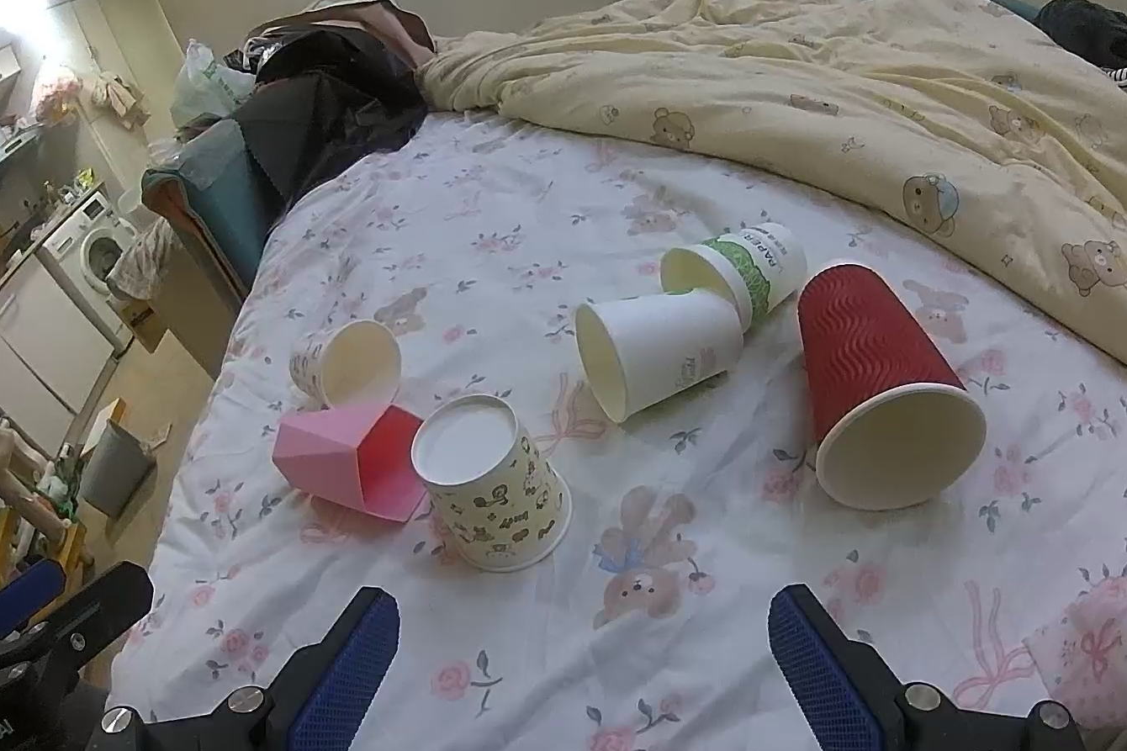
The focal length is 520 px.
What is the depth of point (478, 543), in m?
0.24
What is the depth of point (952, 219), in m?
0.29
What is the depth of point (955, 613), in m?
0.18
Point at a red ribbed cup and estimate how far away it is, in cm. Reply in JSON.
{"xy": [882, 389], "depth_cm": 18.7}
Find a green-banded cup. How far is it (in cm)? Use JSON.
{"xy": [739, 267], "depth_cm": 28.1}
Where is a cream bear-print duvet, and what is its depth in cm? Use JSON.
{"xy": [941, 87], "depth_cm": 37.9}
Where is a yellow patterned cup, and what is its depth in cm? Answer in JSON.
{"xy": [495, 490], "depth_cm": 22.3}
